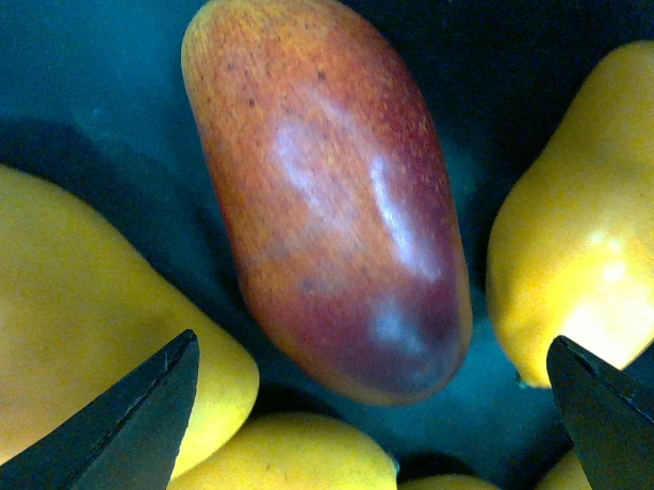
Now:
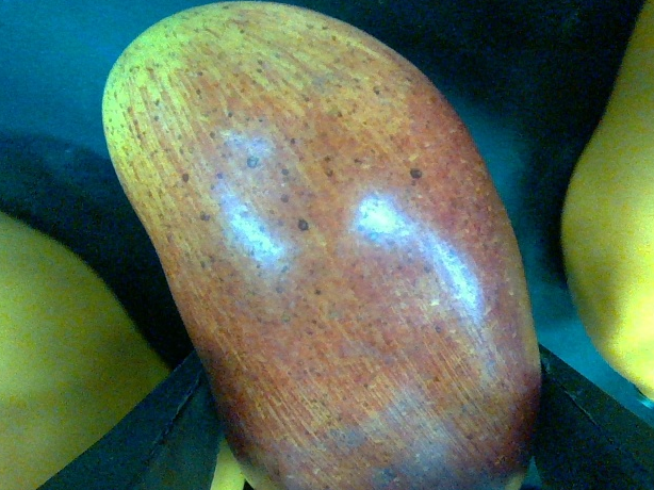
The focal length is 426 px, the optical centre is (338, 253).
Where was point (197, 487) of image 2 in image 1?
on the gripper
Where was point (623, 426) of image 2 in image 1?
on the gripper
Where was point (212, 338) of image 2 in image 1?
moved
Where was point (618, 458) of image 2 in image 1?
on the gripper
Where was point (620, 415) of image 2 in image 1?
on the gripper
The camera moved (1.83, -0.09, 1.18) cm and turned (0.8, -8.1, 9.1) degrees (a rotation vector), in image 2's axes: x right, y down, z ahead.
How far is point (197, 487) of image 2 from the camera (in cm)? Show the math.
In image 1: it moves with the camera, so can't triangulate
Depth ~ 7.8 cm
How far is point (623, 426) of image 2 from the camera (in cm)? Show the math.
In image 1: it moves with the camera, so can't triangulate
Depth ~ 7.0 cm
